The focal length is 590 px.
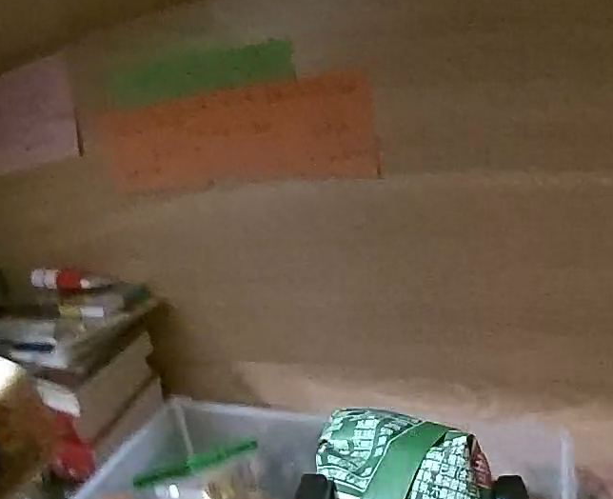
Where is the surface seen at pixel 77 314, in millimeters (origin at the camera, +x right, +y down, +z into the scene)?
(-169, 42, 410)

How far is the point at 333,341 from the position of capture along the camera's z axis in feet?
1.299

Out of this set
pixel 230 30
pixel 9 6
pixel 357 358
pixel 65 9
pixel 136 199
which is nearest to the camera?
pixel 9 6

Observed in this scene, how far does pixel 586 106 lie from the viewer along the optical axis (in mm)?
285

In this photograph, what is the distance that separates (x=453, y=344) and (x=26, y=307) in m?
0.340

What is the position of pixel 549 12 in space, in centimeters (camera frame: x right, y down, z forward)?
(12.2, -13.1, 27.8)

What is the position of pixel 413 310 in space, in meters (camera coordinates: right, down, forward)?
(0.067, 0.038, 0.365)

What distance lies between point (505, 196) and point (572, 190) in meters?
0.038

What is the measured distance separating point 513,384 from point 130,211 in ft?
0.977

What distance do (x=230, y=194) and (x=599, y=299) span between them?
0.242 metres

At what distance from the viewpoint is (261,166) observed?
0.377 metres

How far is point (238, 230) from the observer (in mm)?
398

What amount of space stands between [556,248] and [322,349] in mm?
172

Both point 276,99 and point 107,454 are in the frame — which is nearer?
point 276,99

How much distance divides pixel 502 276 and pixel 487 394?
83mm

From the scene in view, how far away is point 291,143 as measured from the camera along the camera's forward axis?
36.3 cm

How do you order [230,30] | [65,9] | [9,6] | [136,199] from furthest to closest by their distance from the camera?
1. [136,199]
2. [230,30]
3. [65,9]
4. [9,6]

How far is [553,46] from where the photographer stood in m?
0.283

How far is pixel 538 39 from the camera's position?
0.935ft

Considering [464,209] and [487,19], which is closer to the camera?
[487,19]

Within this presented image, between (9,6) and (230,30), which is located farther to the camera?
(230,30)

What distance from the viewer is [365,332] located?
1.260 ft

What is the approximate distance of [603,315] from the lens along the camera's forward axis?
31.4 centimetres
